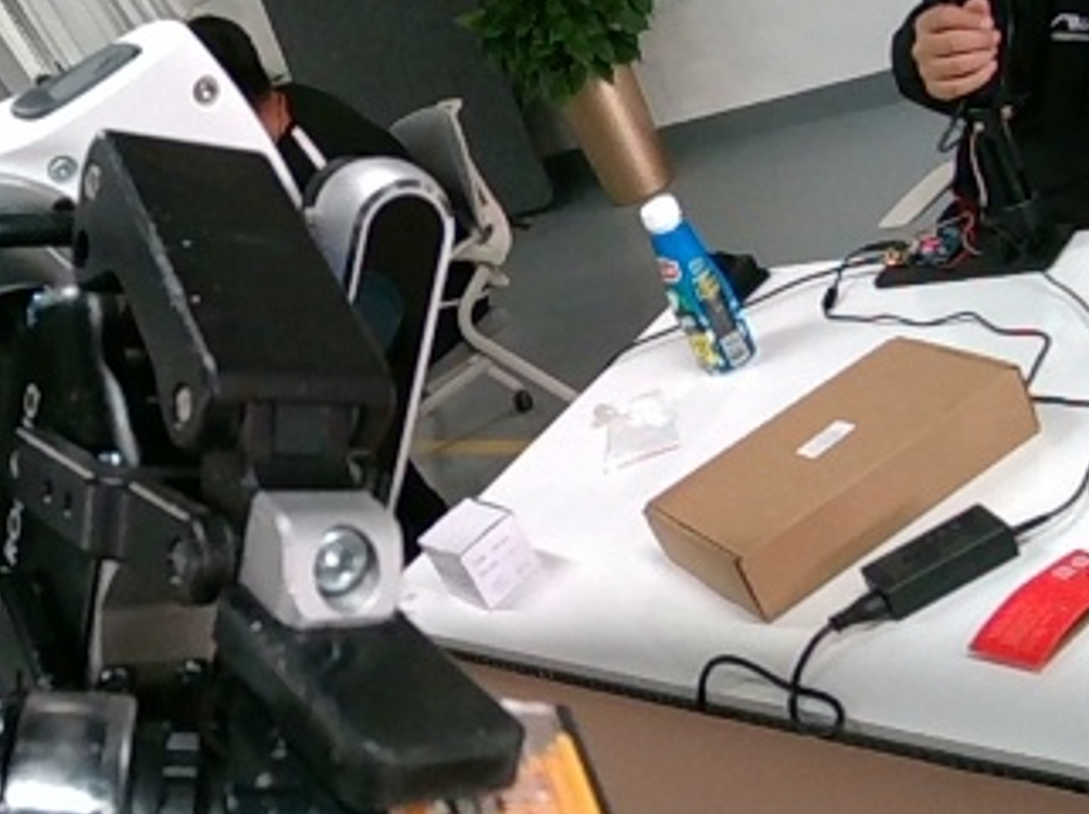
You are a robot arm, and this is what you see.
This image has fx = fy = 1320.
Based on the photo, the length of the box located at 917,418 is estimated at 0.306 m.
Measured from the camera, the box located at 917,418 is 1.066 m away.
